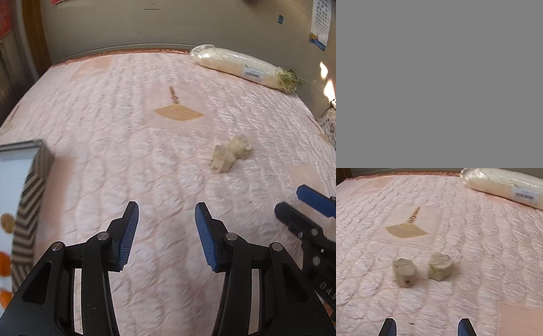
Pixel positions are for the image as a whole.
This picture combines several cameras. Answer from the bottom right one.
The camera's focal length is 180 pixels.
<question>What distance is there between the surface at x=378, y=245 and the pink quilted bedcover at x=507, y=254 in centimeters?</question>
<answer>approx. 18.9 cm</answer>
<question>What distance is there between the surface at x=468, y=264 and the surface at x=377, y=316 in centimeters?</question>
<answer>approx. 12.6 cm</answer>
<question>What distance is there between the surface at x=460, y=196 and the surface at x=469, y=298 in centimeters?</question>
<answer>approx. 27.0 cm</answer>
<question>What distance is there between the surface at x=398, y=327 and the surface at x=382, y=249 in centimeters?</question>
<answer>approx. 12.6 cm</answer>
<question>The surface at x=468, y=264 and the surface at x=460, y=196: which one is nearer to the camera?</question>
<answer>the surface at x=468, y=264</answer>
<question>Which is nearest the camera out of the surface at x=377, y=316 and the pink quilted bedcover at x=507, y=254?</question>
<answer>the surface at x=377, y=316</answer>
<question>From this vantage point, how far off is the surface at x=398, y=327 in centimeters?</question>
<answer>approx. 15.5 cm</answer>
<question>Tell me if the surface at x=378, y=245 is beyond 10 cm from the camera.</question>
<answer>yes</answer>
